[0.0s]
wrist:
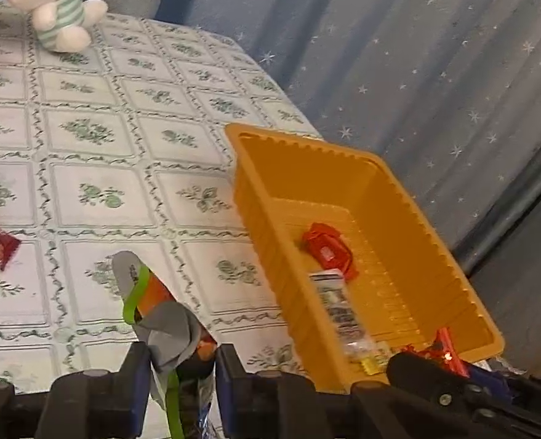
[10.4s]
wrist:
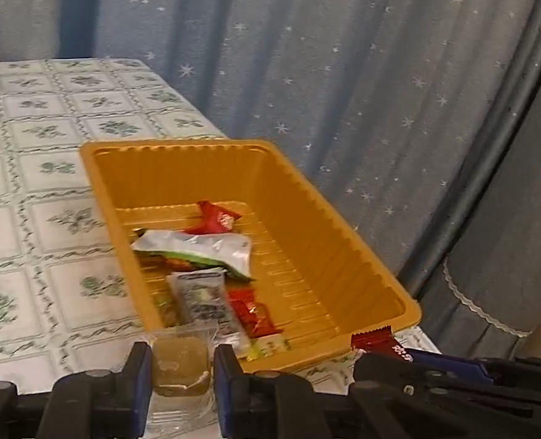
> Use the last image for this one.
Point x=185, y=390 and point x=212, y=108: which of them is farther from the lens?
The more distant is point x=212, y=108.
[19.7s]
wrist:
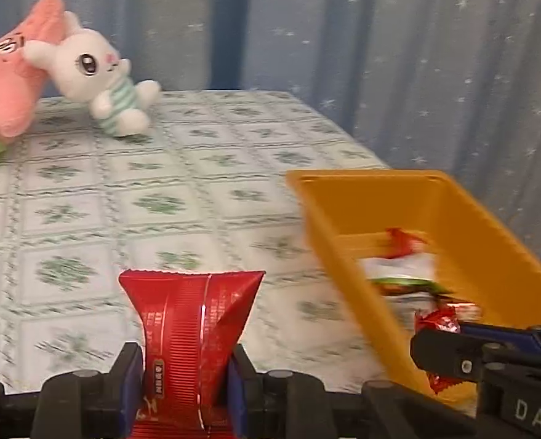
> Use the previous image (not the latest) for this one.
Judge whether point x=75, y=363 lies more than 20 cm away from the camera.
yes
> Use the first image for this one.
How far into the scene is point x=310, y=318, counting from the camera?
I'd estimate 31.7 cm.
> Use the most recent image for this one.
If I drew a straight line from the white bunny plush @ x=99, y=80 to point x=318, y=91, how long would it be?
Best guess: 54.3 cm.
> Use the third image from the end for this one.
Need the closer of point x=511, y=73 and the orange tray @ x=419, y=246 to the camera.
The orange tray @ x=419, y=246, by the look of it.
